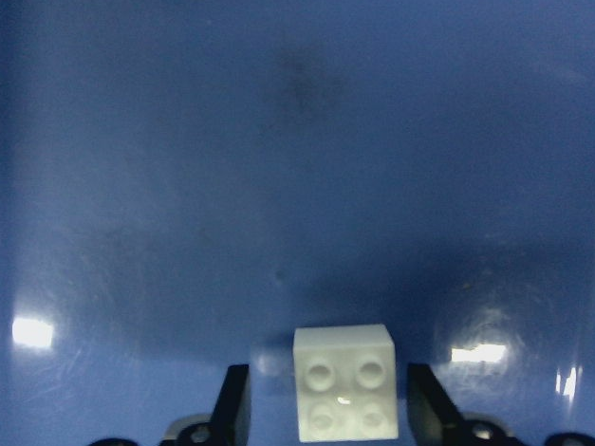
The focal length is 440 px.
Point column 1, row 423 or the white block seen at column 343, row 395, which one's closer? The white block seen at column 343, row 395.
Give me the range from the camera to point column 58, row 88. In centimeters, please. I'd estimate 15.5 centimeters.
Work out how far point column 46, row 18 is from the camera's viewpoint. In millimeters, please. Maybe 152 millimeters.
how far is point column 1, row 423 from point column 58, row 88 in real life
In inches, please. Just about 5.1 inches.
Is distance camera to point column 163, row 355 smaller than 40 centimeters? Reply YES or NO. YES
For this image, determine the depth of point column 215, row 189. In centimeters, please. Close to 15.6 centimeters.
